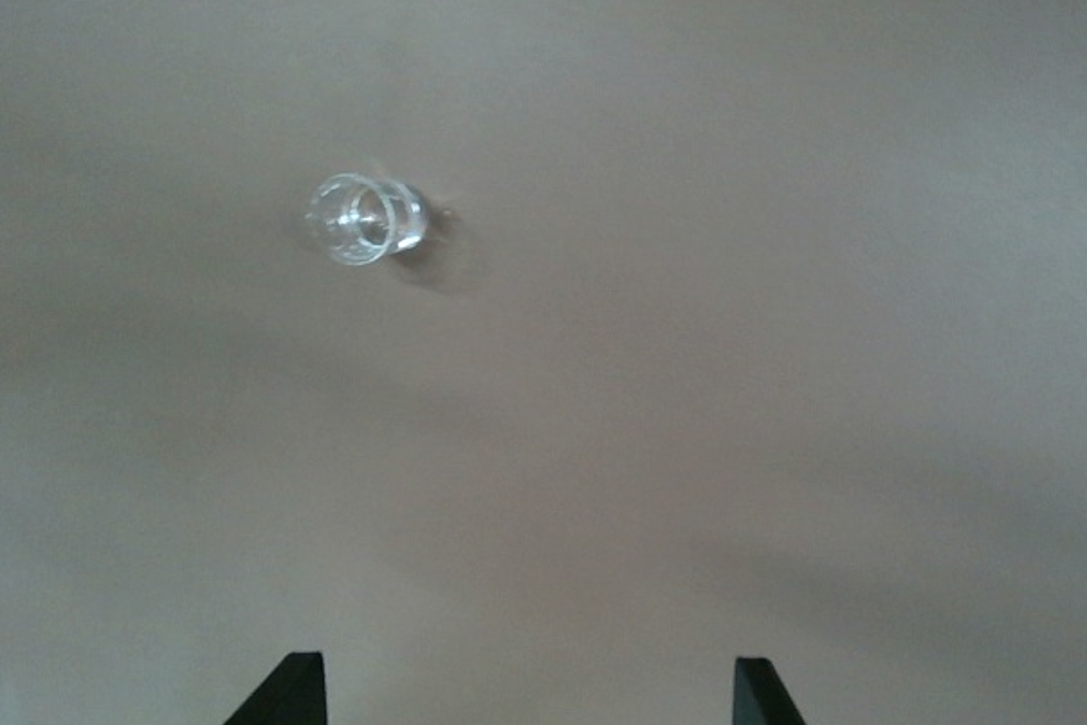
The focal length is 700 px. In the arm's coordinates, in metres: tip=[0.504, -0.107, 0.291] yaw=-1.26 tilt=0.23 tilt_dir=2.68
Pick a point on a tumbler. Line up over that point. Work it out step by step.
Tumbler: pixel (363, 219)
Where the gripper would land: (632, 385)
Error right in the image ~ -0.169 m
Error up in the image ~ 0.104 m
Image right, in the arm's axes = (cos(yaw), sin(yaw)) = (cos(-1.26), sin(-1.26)) = (0.306, -0.952)
Image up, in the arm's axes = (-sin(yaw), cos(yaw)) = (0.952, 0.306)
Move = error right * image right + error up * image up = -0.169 * (0.306, -0.952) + 0.104 * (0.952, 0.306) = (0.047, 0.193) m
Goal = tip + move = (0.504, -0.107) + (0.047, 0.193) = (0.551, 0.086) m
Length of the move = sqrt(0.047**2 + 0.193**2) = 0.199 m
Lined up to begin with (within 0.02 m)? 0.199 >= 0.02, so no
